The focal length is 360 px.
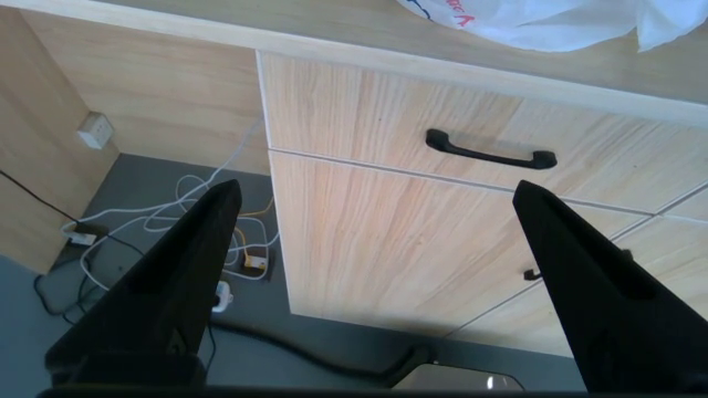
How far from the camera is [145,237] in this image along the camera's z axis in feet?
3.545

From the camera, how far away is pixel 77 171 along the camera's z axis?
105.0 cm

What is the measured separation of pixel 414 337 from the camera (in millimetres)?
1046

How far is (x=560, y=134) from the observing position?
0.339 m

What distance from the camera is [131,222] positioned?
1095 mm

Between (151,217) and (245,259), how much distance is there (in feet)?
1.032

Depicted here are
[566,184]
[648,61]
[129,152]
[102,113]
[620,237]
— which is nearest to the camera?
[648,61]

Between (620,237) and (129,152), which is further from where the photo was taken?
(129,152)

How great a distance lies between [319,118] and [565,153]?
0.788ft

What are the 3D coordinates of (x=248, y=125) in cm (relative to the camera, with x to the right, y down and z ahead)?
(-29.1, -21.6, 103.2)

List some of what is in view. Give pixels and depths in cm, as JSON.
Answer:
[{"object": "drawers", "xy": [366, 122], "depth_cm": 35.4}]

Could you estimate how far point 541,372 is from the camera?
104.8 cm

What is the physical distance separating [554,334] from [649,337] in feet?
3.185

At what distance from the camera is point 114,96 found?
1007mm

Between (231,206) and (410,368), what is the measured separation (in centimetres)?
101.2

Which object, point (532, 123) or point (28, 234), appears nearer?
point (532, 123)

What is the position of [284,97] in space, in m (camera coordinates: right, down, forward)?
(-0.062, -0.096, 0.339)

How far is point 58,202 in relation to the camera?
100.4 cm
